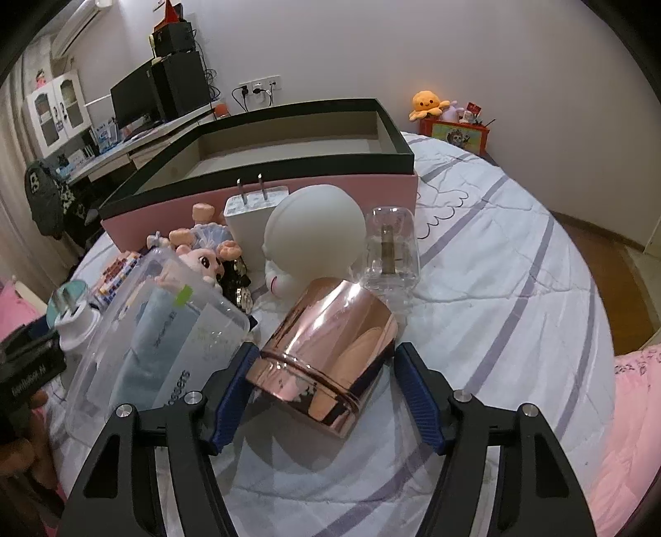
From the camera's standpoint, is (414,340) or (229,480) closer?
(229,480)

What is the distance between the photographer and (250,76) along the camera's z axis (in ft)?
3.331

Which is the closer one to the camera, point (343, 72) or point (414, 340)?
point (414, 340)

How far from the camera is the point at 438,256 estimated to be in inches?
6.06

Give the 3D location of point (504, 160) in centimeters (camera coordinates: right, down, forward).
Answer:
(104.9, -72.4, 109.2)

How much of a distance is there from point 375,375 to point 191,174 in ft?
1.145

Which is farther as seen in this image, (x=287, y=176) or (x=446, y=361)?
(x=287, y=176)

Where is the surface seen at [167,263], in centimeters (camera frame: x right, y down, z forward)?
(-5.9, -0.8, 8.2)

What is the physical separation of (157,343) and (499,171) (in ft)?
1.153

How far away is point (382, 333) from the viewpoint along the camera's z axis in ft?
0.316

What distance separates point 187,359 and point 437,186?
0.236 m

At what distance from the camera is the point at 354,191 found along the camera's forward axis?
15.0 centimetres

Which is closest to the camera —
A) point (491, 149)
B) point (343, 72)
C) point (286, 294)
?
point (286, 294)

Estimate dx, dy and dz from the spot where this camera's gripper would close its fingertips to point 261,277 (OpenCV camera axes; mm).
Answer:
(-42, -40, 31)

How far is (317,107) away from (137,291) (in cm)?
33.6

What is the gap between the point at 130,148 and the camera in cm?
86.5

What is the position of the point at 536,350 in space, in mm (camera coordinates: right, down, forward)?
(115, 37, 100)

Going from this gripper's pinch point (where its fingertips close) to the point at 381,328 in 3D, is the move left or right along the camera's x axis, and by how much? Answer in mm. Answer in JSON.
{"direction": "right", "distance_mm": 20}

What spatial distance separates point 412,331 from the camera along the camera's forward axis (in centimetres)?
12.3

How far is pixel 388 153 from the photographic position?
0.133 meters

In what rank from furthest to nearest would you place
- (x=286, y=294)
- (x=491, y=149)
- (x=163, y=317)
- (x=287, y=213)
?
(x=491, y=149)
(x=286, y=294)
(x=287, y=213)
(x=163, y=317)

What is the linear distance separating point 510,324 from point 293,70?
1.456 m

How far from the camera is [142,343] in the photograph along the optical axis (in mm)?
74

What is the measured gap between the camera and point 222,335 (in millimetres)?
96

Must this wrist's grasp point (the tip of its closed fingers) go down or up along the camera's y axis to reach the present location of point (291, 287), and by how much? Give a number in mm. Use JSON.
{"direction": "up", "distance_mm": 35}

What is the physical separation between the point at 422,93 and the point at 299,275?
1253 mm

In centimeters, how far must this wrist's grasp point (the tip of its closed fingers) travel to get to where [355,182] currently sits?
10.1
